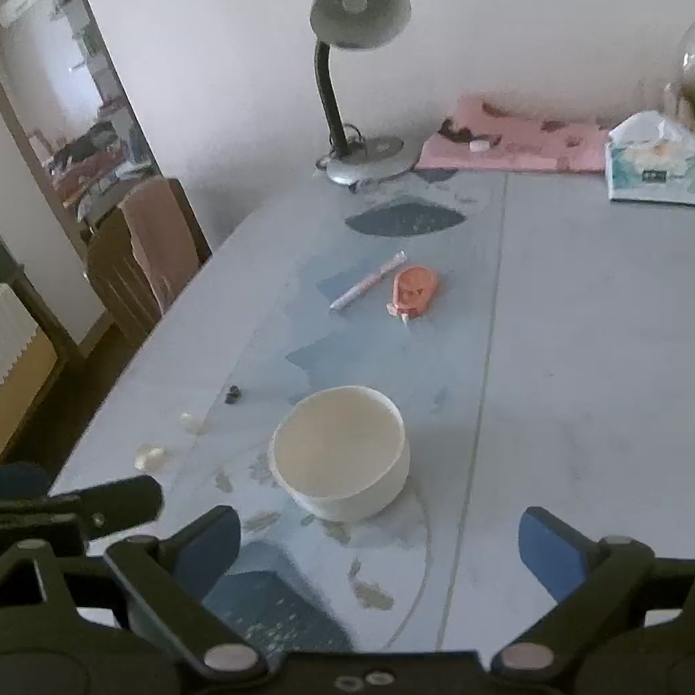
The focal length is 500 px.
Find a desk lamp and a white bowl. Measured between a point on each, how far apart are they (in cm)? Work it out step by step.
Desk lamp: pixel (358, 21), depth ≈ 57.5 cm
White bowl: pixel (339, 452), depth ≈ 43.9 cm
Offset in the image plane ≈ 58.7 cm
Depth offset = 57.5 − 43.9 = 13.6 cm
Total distance = √(offset in the image plane² + depth offset²) = √(58.7² + 13.6²) = 60.3 cm
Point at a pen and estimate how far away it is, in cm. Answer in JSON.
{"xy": [369, 281], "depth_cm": 61.9}
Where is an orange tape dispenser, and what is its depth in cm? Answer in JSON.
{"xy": [416, 287], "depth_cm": 57.9}
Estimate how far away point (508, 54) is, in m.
0.803
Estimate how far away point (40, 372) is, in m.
1.725
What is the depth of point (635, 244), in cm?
57.0
